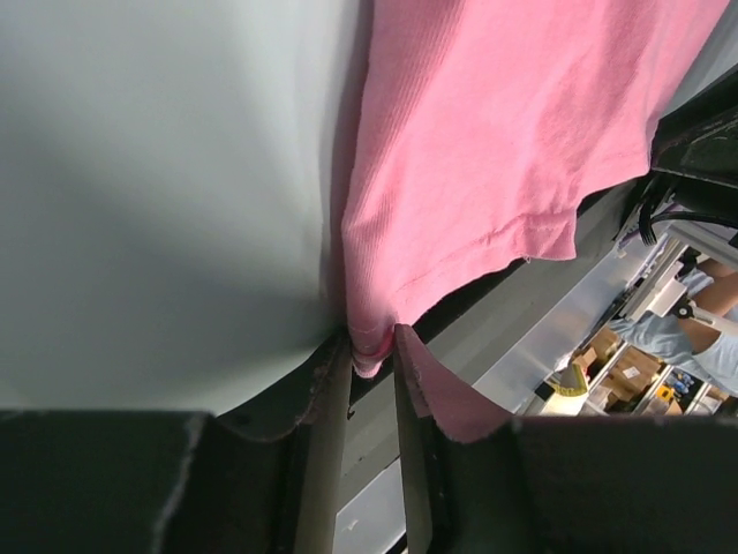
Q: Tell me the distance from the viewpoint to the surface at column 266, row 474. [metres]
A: 0.047 metres
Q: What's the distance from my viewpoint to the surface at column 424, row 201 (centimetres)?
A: 13.0 centimetres
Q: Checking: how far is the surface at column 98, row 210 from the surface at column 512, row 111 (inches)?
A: 4.5 inches
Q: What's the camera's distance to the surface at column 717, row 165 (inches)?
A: 9.9 inches
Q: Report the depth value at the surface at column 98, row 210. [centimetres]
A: 6.9 centimetres
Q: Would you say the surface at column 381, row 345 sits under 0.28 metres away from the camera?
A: yep
